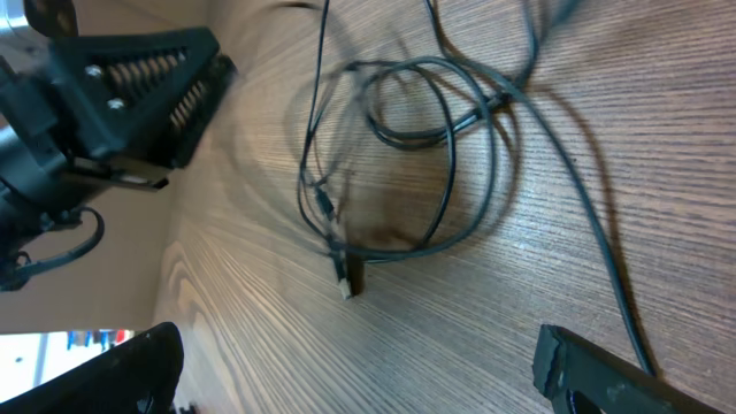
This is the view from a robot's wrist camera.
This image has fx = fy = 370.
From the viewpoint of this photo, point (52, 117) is 6.8 in away.
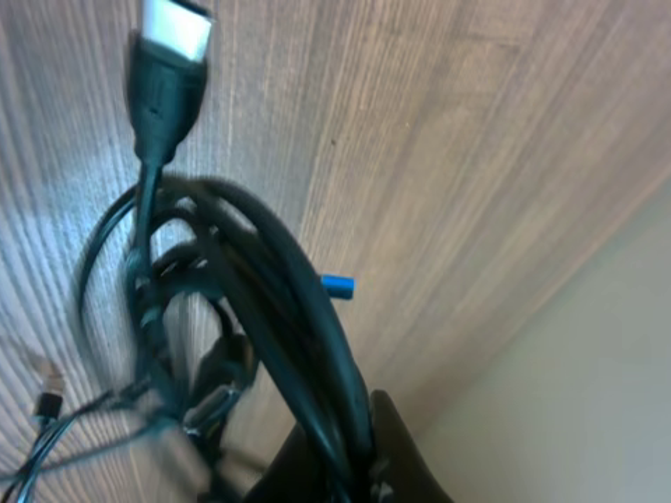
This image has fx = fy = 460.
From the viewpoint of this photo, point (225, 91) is 7.5 in away.
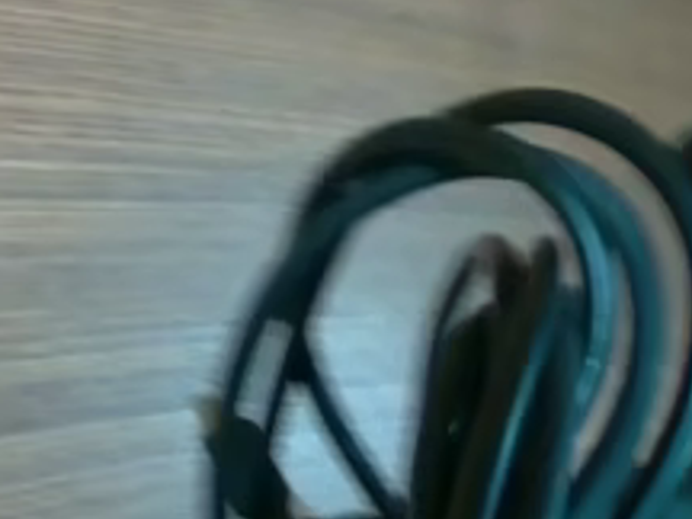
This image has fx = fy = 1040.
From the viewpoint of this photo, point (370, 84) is 15.3 in away.
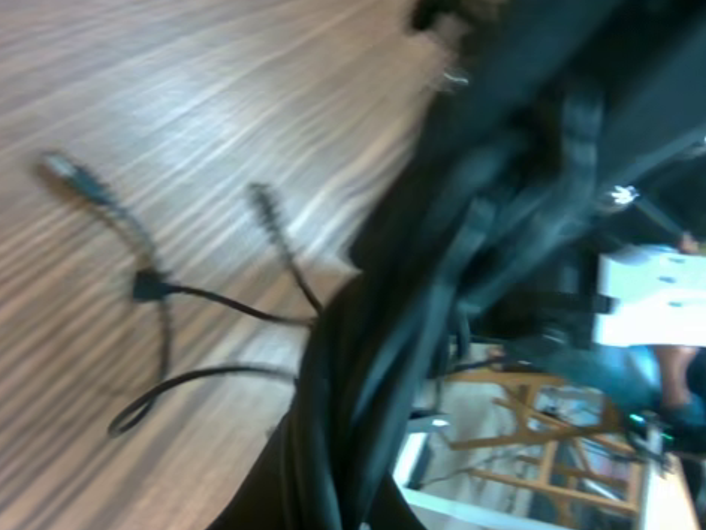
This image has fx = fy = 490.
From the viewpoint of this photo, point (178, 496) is 10.6 in away.
